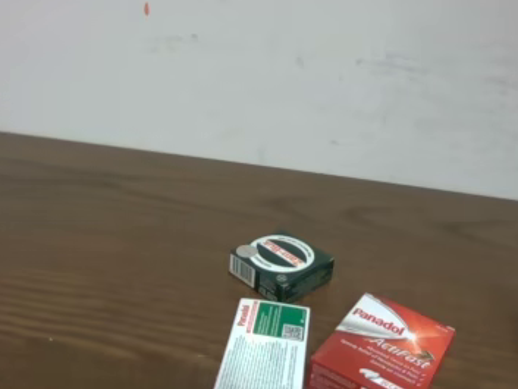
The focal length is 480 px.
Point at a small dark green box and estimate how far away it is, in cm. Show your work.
Pixel: (281, 264)
Endpoints: (240, 245), (317, 287)
Apparent span = √((317 − 240)² + (287 − 245)²) = 88 px
Real span ≈ 7.3 cm
Distance from the camera = focal length × real span / apparent span = 480 × 7.3 / 88 = 39.8 cm
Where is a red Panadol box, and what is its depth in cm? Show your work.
Pixel: (377, 358)
Endpoints: (328, 338), (429, 385)
Apparent span = √((429 − 328)² + (385 − 338)²) = 111 px
Real span ≈ 6.9 cm
Distance from the camera = focal length × real span / apparent span = 480 × 6.9 / 111 = 29.8 cm
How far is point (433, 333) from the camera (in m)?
0.33
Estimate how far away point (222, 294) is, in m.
0.38
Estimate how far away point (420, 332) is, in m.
0.33
